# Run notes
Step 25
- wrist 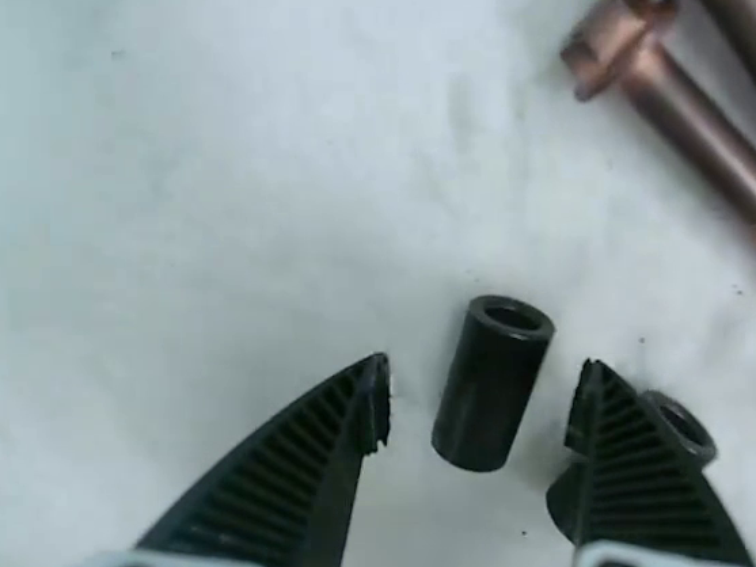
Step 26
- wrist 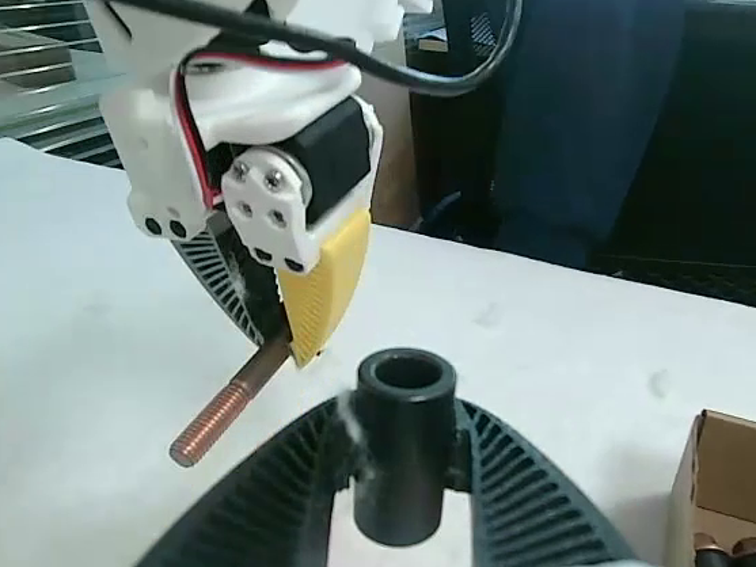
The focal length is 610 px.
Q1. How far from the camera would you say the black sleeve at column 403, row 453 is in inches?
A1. 4.7

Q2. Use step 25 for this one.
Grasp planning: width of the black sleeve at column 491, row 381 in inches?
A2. 0.8

